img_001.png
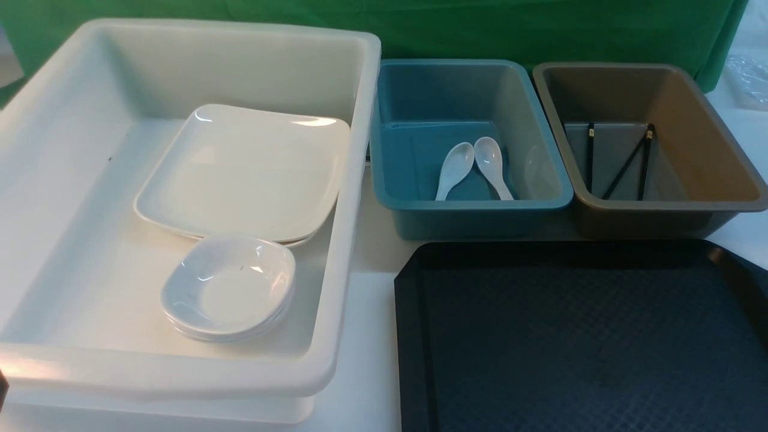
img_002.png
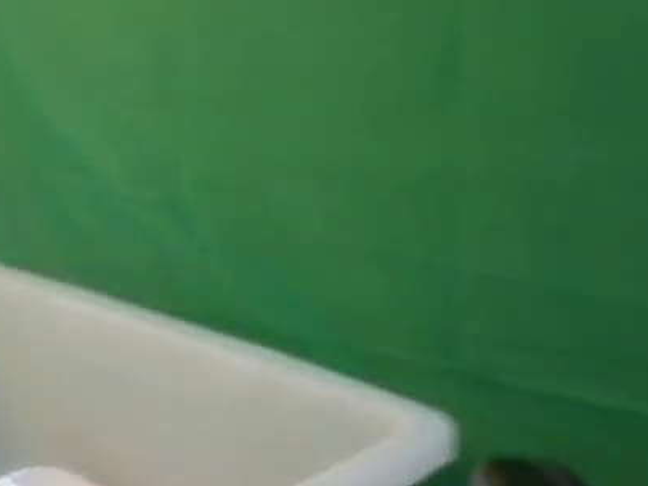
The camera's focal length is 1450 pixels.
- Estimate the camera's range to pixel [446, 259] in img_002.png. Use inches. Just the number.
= 31.9
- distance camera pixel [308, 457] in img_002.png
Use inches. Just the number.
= 32.0
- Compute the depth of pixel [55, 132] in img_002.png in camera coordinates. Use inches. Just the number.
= 37.1
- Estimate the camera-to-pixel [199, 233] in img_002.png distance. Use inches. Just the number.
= 35.3
